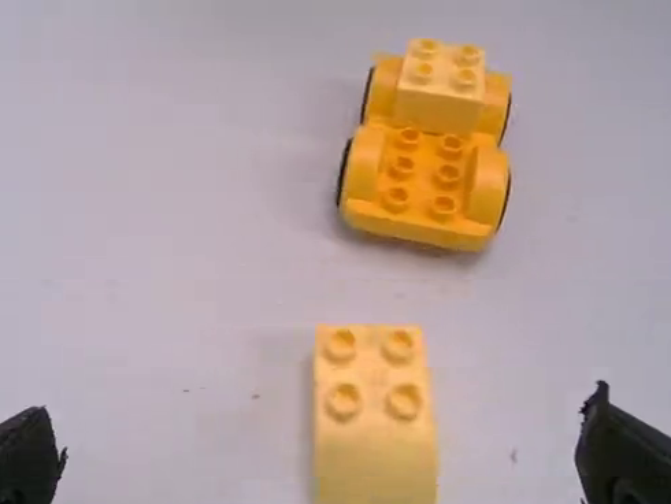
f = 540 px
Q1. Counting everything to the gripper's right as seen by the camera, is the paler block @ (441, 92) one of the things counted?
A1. Yes.

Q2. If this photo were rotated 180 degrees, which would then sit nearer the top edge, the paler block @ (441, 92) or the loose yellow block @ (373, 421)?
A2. The loose yellow block.

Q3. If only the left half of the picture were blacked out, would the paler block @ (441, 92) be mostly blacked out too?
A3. No.

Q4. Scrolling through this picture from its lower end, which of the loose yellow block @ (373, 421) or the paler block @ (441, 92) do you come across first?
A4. The loose yellow block.

